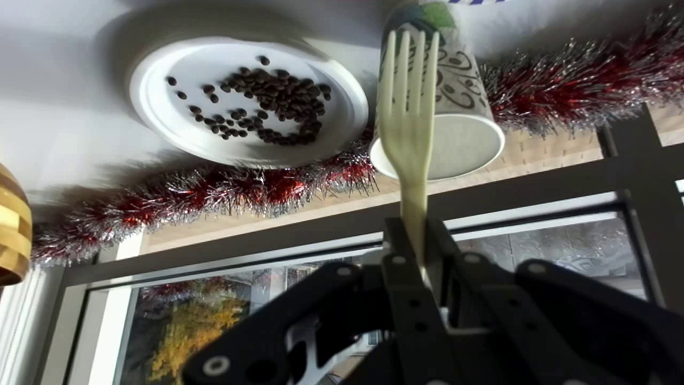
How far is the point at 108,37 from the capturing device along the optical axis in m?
0.314

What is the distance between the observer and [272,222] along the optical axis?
72.1 cm

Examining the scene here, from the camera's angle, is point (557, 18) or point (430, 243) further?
point (557, 18)

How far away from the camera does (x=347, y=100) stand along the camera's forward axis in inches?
14.40

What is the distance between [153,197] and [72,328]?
72.7cm

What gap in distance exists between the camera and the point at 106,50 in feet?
1.076

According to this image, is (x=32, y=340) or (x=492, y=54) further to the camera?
(x=32, y=340)

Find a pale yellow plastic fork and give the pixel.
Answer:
[407,128]

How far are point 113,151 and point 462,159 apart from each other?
0.425 metres

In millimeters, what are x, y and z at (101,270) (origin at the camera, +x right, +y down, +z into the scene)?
(-597, 186, 964)

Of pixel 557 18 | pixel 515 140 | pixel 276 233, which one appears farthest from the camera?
pixel 276 233

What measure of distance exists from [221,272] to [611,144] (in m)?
0.730

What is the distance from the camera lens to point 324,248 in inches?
26.50

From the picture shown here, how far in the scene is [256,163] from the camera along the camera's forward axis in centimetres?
47.2

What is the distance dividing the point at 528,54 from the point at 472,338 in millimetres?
307

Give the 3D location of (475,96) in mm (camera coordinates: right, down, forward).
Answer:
(77, -58, 230)

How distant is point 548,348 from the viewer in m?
0.080

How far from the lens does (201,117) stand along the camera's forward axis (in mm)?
409
